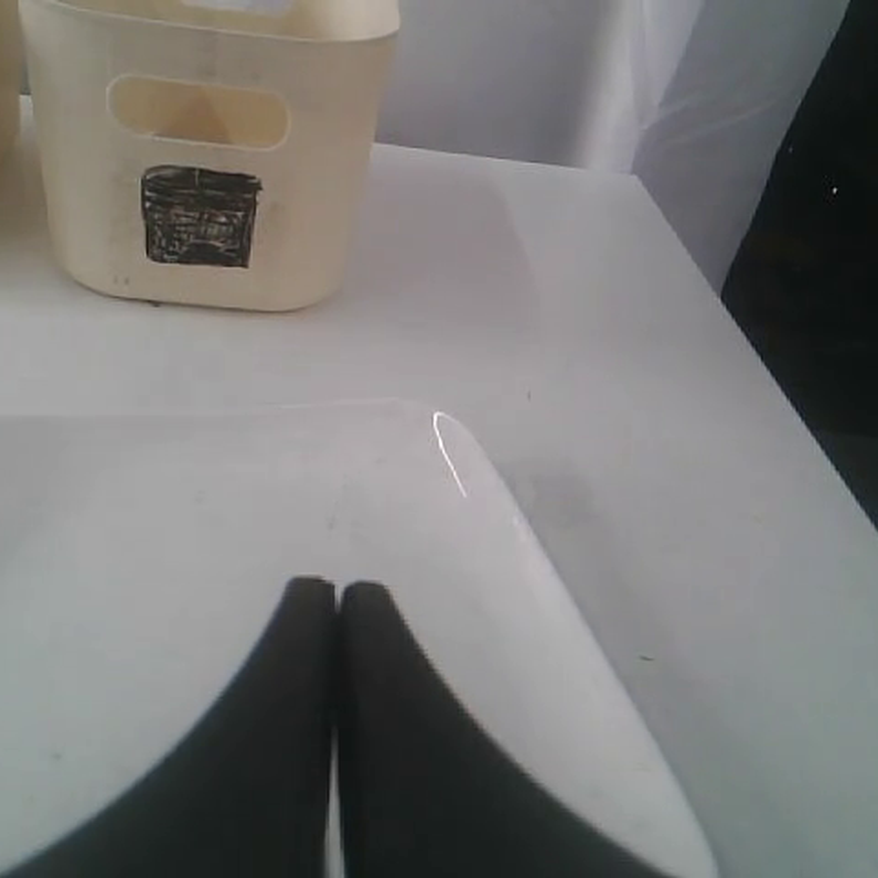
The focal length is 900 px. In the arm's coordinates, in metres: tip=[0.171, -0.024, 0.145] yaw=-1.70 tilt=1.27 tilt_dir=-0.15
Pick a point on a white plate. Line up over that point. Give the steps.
White plate: at (50, 589)
Spot straight below the gripper: below the picture
Gap right in the picture ~ -0.089 m
Gap up in the picture ~ 0.145 m
Picture right, in the arm's axes = (cos(yaw), sin(yaw)) = (cos(-1.70), sin(-1.70)) = (-0.129, -0.992)
Picture up, in the arm's axes = (-sin(yaw), cos(yaw)) = (0.992, -0.129)
Move = gap right * picture right + gap up * picture up = -0.089 * (-0.129, -0.992) + 0.145 * (0.992, -0.129) = (0.155, 0.070) m
Goal = tip + move = (0.171, -0.024) + (0.155, 0.070) = (0.326, 0.046) m
Distance to move = sqrt(0.155**2 + 0.070**2) = 0.170 m
Lined up already (within 0.02 m)? 0.170 >= 0.02, so no
